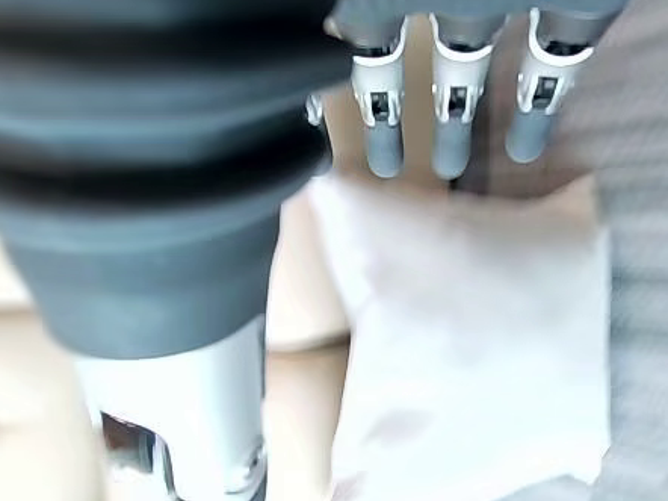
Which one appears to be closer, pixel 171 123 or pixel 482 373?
pixel 171 123

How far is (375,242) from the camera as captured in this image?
1.350 ft

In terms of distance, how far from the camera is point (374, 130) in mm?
152

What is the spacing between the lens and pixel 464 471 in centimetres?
42.7

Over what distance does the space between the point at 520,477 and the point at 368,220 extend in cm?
30.7

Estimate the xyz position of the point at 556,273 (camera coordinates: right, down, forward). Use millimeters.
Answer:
(236, 24, 488)

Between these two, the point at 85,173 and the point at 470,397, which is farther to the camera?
the point at 470,397

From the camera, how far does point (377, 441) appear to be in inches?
16.15

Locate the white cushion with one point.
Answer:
[481,347]

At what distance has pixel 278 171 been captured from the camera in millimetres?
58

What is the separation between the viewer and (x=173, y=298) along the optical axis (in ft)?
0.205

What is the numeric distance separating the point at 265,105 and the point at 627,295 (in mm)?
644

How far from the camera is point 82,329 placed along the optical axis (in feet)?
0.213

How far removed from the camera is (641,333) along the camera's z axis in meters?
0.563

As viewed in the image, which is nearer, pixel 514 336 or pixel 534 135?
pixel 534 135

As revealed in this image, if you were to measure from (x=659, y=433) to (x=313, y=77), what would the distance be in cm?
68.2

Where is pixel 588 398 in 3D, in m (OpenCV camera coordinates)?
(0.288, 0.167, 0.517)

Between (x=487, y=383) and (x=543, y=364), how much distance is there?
7.9 cm
